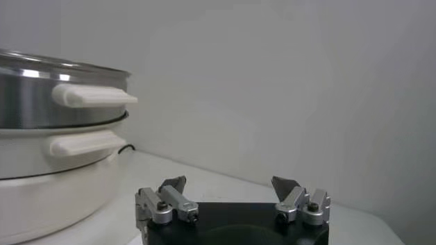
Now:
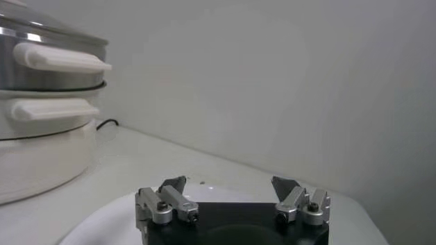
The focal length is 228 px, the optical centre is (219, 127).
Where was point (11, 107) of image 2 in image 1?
[49, 144]
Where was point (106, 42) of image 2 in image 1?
[129, 74]
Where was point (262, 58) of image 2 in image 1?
[275, 79]
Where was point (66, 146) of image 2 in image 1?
[94, 177]
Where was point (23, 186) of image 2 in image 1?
[56, 219]
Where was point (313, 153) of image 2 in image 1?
[332, 169]
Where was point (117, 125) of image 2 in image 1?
[134, 150]
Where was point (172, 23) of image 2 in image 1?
[185, 50]
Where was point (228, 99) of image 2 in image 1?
[243, 120]
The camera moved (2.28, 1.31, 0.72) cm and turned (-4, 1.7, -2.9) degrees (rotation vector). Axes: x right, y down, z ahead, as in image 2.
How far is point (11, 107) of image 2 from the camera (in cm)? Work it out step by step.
In image 1: (49, 144)
Lens distortion: small
With the camera's turn undone = (49, 144) rotated by (4, -1.7, 2.9) degrees = (38, 119)
Disparity in x = 38 - 11 = 27 px
Pixels from centre = 38 - 219 = -181 px
Depth = (focal length * move right - pixels from centre * move ahead) / disparity = (228 * 2.28 - (-181) * 0.72) / 27 = (519.84 - (-130.32)) / 27 = 650.16 / 27 = 24.1 cm
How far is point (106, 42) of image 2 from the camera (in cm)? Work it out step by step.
In image 1: (129, 74)
Lens distortion: small
With the camera's turn undone = (129, 74) rotated by (4, -1.7, 2.9) degrees = (123, 51)
Disparity in x = 123 - 106 = 17 px
Pixels from centre = 123 - 219 = -96 px
Depth = (focal length * move right - pixels from centre * move ahead) / disparity = (228 * 2.28 - (-96) * 0.72) / 17 = (519.84 - (-69.12)) / 17 = 588.96 / 17 = 34.6 cm
